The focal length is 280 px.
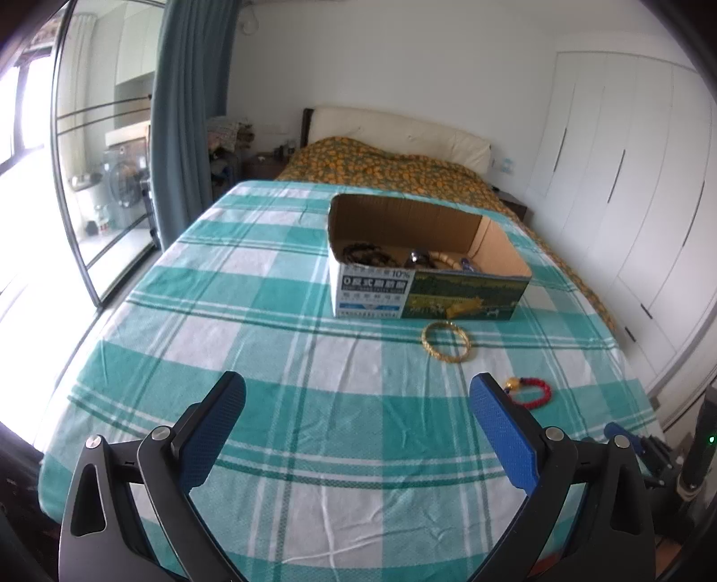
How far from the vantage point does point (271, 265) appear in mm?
422

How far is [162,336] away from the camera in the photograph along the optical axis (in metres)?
0.278

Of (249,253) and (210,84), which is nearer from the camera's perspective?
(249,253)

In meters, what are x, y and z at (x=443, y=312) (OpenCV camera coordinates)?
(0.118, 0.022, 0.363)

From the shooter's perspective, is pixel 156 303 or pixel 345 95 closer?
pixel 156 303

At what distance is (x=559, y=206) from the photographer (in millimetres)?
2012

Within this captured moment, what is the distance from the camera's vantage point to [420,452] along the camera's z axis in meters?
0.223

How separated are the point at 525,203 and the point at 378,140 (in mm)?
1785

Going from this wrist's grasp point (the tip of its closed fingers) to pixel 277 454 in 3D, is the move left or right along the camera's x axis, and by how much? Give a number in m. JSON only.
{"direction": "left", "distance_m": 0.068}

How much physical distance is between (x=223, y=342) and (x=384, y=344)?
19.1cm

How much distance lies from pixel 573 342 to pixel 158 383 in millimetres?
605

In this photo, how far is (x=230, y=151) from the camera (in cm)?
191.2

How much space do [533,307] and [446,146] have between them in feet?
7.374

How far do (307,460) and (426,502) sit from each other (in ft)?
0.362

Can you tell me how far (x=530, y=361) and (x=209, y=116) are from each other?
279.9cm

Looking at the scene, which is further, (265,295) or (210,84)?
(210,84)

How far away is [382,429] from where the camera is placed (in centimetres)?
24.0

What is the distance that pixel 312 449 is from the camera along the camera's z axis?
21.5cm

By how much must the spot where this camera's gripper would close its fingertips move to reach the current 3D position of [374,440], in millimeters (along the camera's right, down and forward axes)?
(17, 97, 100)

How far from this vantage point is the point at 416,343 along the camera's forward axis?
1.095 ft

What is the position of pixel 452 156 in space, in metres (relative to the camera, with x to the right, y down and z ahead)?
(0.878, -1.283, 2.185)

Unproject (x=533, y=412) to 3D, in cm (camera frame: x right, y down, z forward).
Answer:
(21.2, 13.8, 26.1)

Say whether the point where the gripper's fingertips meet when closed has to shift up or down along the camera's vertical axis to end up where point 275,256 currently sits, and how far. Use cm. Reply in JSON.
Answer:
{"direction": "up", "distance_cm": 10.2}

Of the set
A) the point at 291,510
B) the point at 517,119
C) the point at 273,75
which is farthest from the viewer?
the point at 517,119

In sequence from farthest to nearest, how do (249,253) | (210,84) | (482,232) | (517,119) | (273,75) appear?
(517,119), (273,75), (210,84), (482,232), (249,253)

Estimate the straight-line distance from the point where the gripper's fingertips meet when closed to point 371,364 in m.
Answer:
0.176

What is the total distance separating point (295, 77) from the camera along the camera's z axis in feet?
6.126
